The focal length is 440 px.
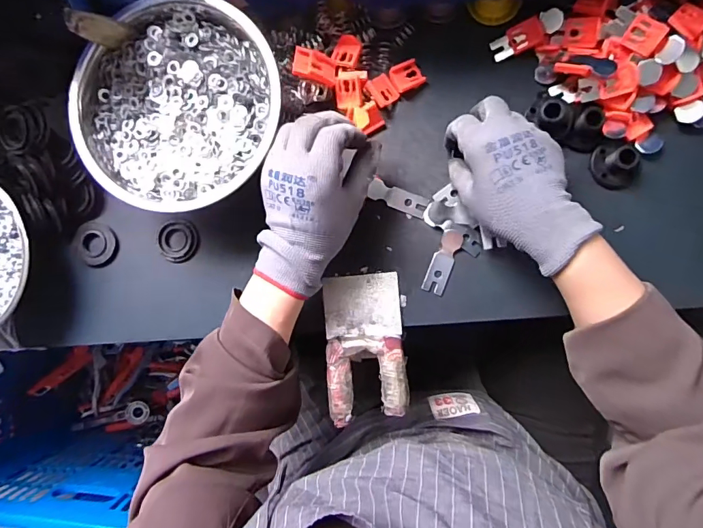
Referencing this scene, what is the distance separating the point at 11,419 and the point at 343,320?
807mm

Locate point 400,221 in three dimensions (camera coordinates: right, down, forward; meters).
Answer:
(0.048, -0.042, 0.434)

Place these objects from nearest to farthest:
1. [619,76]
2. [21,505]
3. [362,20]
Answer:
[619,76] → [362,20] → [21,505]

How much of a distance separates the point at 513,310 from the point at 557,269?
0.318ft

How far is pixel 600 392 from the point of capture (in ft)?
1.178

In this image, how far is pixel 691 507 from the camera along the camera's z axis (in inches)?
11.08

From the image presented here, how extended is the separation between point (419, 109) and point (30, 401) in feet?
3.060

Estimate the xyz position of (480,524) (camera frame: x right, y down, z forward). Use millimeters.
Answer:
(82, 166, 279)

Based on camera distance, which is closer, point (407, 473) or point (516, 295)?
point (407, 473)

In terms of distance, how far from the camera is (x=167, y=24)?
39.4 cm

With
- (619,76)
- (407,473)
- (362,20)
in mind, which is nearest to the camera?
(407,473)

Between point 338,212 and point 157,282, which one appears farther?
point 157,282

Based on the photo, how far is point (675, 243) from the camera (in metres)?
0.415

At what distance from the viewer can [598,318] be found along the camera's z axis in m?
0.340

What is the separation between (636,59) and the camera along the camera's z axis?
38.2 centimetres

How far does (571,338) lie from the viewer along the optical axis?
0.367m

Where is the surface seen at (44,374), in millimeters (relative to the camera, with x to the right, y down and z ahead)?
(-623, 225, 890)

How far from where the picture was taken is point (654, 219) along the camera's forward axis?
0.417m

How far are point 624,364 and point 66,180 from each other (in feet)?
1.747

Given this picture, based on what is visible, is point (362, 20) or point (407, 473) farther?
point (362, 20)

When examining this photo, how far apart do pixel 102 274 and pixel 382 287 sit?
299 mm

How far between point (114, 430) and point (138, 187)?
0.815 meters

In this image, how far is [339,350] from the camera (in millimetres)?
409
